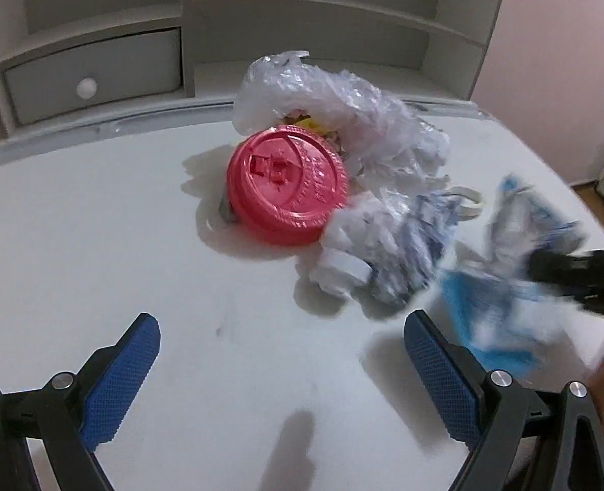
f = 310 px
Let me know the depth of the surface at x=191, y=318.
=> 6.5 inches
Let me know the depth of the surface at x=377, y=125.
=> 8.3 inches
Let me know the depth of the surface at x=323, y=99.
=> 7.9 inches
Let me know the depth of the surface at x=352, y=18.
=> 17.4 inches
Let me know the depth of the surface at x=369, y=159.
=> 9.2 inches
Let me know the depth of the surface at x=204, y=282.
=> 7.1 inches
